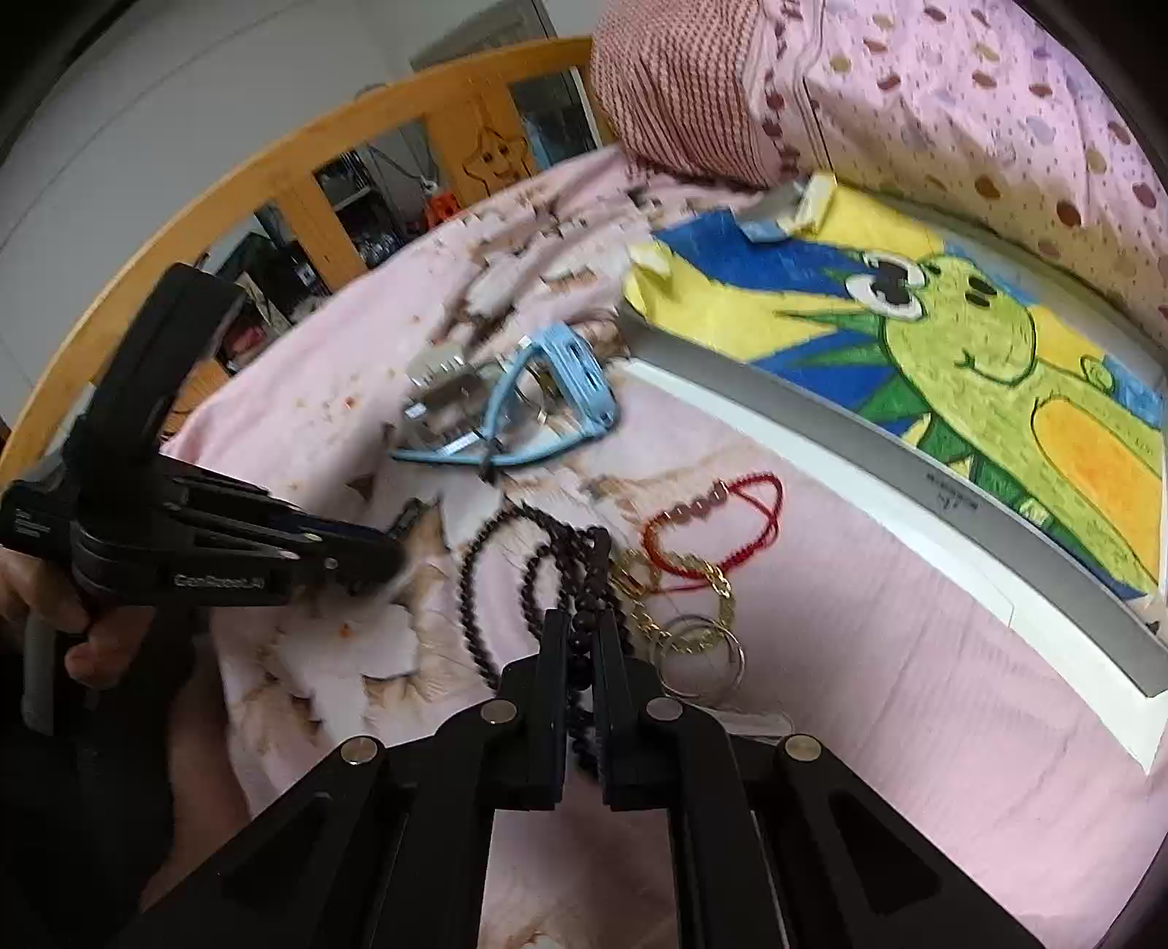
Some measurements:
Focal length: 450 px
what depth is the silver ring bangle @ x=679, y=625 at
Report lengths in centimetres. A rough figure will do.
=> Roughly 15 centimeters.
